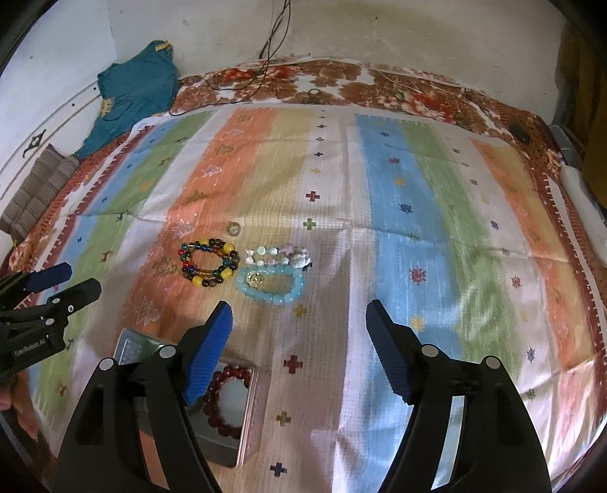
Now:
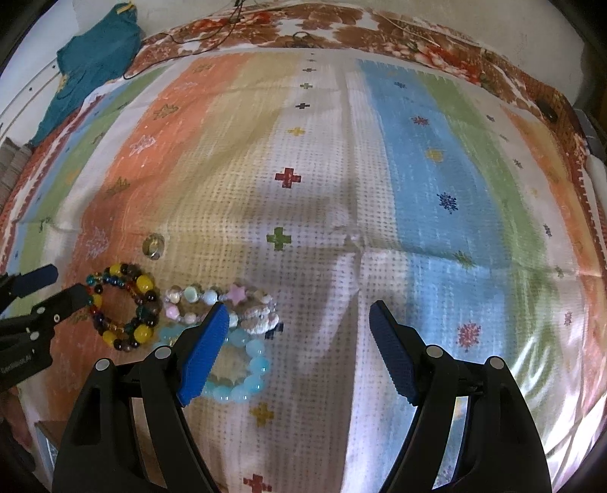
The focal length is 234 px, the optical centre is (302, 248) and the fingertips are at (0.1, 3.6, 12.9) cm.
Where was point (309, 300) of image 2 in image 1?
[325, 251]
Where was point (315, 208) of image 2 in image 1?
[327, 210]
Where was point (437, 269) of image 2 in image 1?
[393, 239]
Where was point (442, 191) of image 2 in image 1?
[402, 202]
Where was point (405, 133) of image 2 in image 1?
[382, 169]
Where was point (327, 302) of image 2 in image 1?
[334, 251]
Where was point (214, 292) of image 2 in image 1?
[275, 248]
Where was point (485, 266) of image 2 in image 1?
[429, 241]
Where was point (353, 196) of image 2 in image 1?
[348, 205]
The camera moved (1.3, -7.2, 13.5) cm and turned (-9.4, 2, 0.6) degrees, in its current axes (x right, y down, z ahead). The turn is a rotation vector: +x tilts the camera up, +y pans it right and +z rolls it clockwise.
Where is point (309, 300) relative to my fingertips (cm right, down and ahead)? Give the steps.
Match in image 1: (325, 251)
Lens distortion: small
Corrected for the turn = (325, 251) rotated by (9.4, -2, -0.6) degrees = (317, 212)
Disparity in y = 212 - 300 = -88 px
Pixels from centre = 212 - 248 = -36 px
Depth = (focal length * move down - pixels from centre * move ahead) / disparity = (234 * (-7.2) - (-36) * 13.5) / (-88) = (-1684.8 - (-486)) / (-88) = -1198.8 / (-88) = 13.6 cm
Right of the camera = (x - centre x) * depth / focal length = (309 - 302) * 13.6 / 234 = 0.4 cm
Down from the camera = (y - centre y) * depth / focal length = (300 - 248) * 13.6 / 234 = 3.0 cm
Offset = (right, down, depth) - fingertips = (0.4, 3.0, 13.6) - (0.1, 3.6, 12.9) = (0.3, -0.6, 0.7) cm
Between the fingers? maybe
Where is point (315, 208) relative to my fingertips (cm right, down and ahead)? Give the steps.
Match in image 1: (327, 210)
Lens distortion: small
Corrected for the turn = (327, 210) rotated by (9.4, -2, -0.6) degrees = (319, 169)
Disparity in y = 169 - 208 = -39 px
Pixels from centre = 169 - 248 = -79 px
Depth = (focal length * move down - pixels from centre * move ahead) / disparity = (234 * (-7.2) - (-79) * 13.5) / (-39) = (-1684.8 - (-1066.5)) / (-39) = -618.3 / (-39) = 15.9 cm
Right of the camera = (x - centre x) * depth / focal length = (315 - 302) * 15.9 / 234 = 0.9 cm
Down from the camera = (y - centre y) * depth / focal length = (208 - 248) * 15.9 / 234 = -2.7 cm
Offset = (right, down, depth) - fingertips = (0.9, -2.7, 15.9) - (0.1, 3.6, 12.9) = (0.8, -6.3, 3.0) cm
Between the fingers? no
